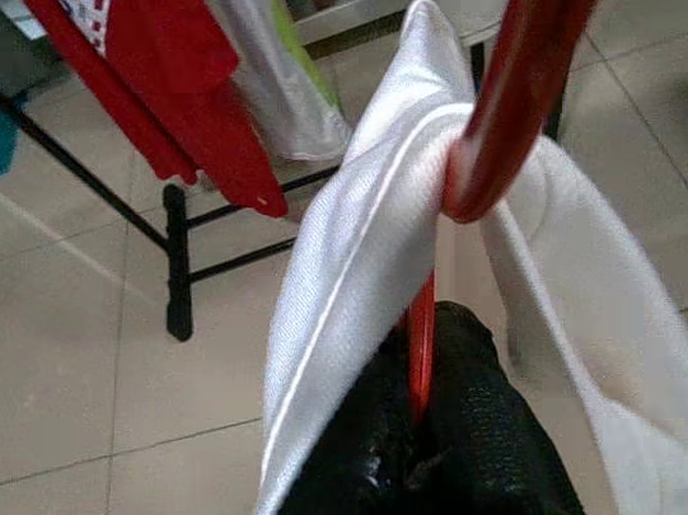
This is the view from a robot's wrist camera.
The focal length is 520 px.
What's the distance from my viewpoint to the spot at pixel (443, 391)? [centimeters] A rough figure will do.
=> 6cm
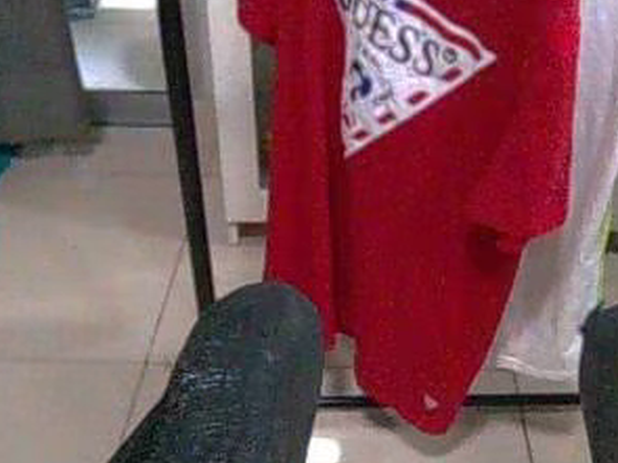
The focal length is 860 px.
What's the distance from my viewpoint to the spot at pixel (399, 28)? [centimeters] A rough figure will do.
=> 75cm
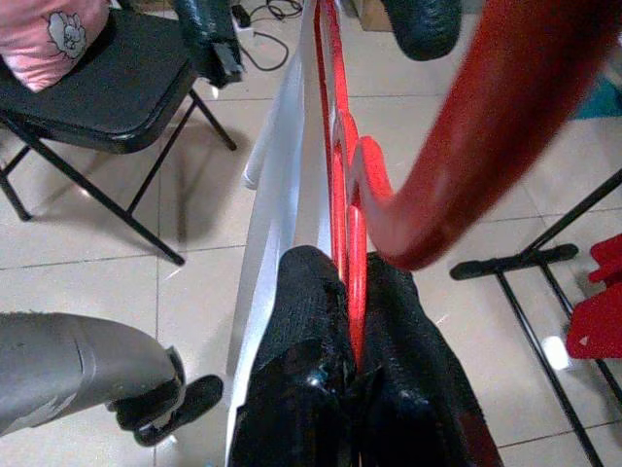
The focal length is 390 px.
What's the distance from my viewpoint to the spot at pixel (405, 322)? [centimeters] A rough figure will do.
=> 7cm
